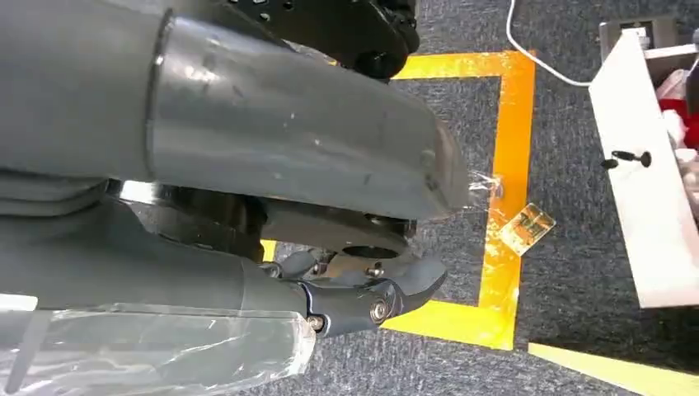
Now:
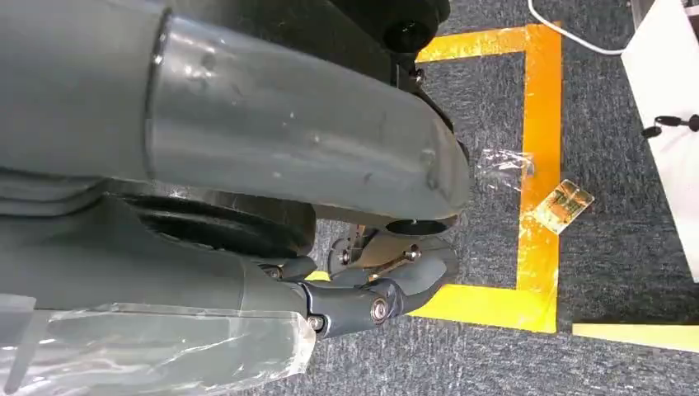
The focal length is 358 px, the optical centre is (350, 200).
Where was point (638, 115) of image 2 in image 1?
[600, 145]
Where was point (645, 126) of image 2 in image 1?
[605, 157]
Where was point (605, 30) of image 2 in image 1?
[575, 62]
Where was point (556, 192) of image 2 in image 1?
[521, 215]
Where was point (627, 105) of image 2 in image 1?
[591, 135]
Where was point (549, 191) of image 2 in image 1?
[515, 214]
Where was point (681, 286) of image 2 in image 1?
[629, 311]
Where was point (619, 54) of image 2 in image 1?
[587, 86]
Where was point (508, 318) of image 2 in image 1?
[469, 333]
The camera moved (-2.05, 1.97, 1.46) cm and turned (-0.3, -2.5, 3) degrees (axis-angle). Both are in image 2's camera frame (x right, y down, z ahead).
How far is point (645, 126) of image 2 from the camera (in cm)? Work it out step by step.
Same point in image 1: (605, 157)
Lens distortion: small
Corrected for the turn = (605, 157) rotated by (0.3, 2.5, -3) degrees = (627, 139)
Shift in x = 627 - 645 = -18 px
Pixels from centre = 627 - 350 = 277 px
Depth = (focal length * move right - pixels from centre * move ahead) / shift = (358 * (-2.05) - 277 * 1.46) / (-18) = (-733.9 - 404.42) / (-18) = -1138.32 / (-18) = 63.2 cm
